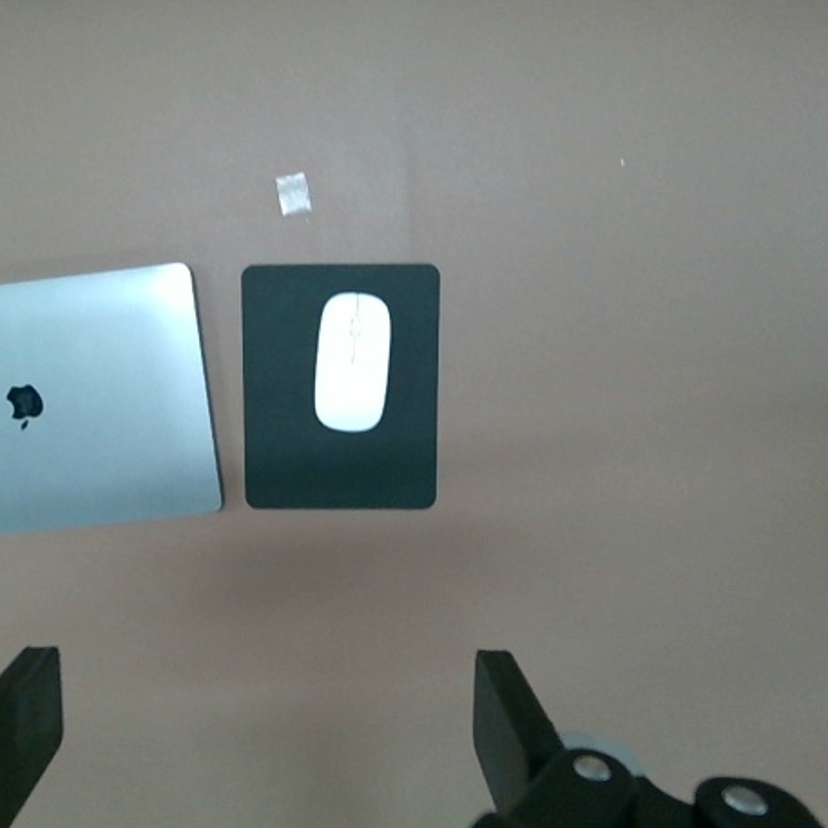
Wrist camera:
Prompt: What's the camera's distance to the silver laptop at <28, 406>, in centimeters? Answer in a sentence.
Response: The distance between the lens and the silver laptop at <28, 406> is 59.4 centimeters.

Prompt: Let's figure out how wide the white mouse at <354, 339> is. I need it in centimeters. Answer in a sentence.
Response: The physical width of the white mouse at <354, 339> comes out to 5.9 centimeters.

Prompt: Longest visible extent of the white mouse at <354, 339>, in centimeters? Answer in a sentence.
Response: The overall length of the white mouse at <354, 339> works out to 11.6 centimeters.

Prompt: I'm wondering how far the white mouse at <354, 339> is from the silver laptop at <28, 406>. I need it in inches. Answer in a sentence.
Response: The straight-line distance between the silver laptop at <28, 406> and the white mouse at <354, 339> is 11.1 inches.

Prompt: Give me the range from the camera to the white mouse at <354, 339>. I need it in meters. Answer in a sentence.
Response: From the lens, the white mouse at <354, 339> is about 0.583 meters away.

